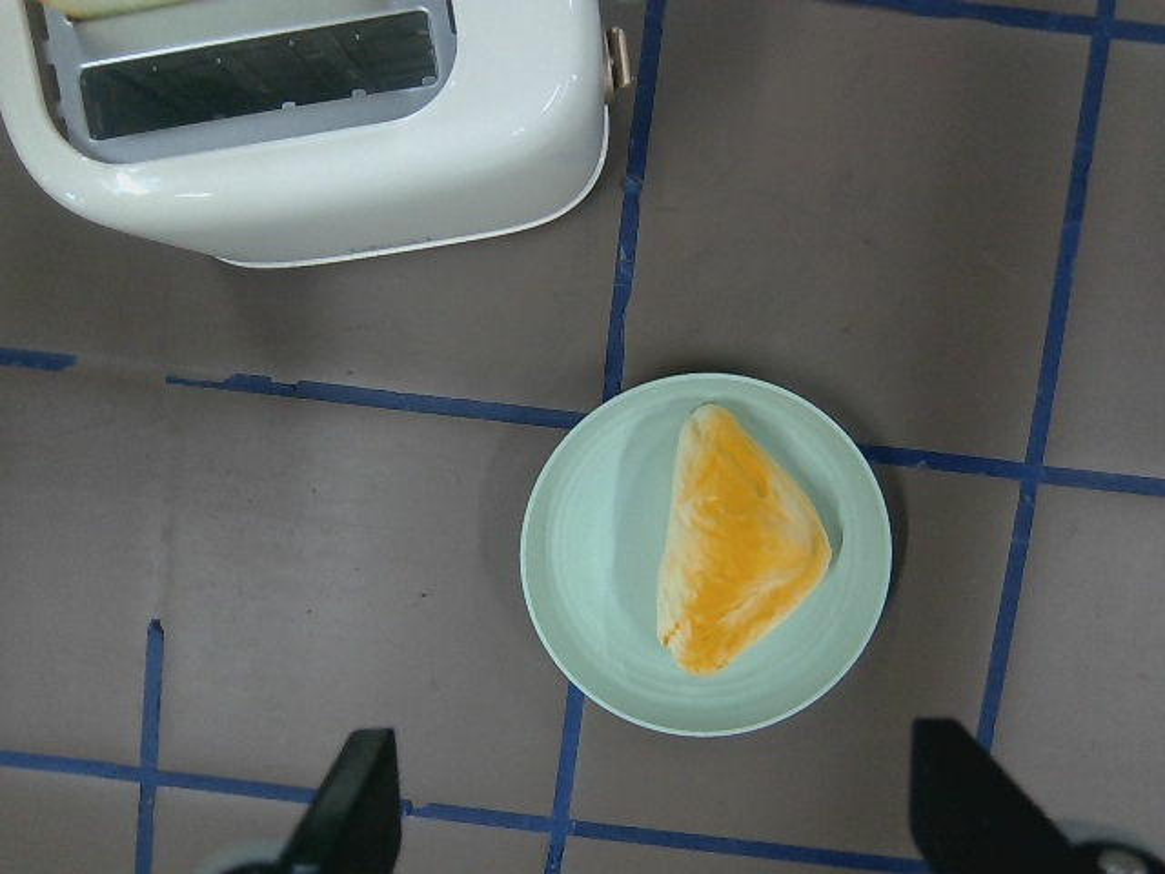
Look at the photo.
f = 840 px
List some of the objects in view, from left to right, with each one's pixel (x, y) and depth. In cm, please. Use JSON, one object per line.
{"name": "white toaster", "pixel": [237, 132], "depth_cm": 30.2}
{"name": "light green plate", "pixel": [594, 527], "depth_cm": 46.7}
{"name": "triangular pastry", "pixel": [745, 547], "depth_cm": 42.3}

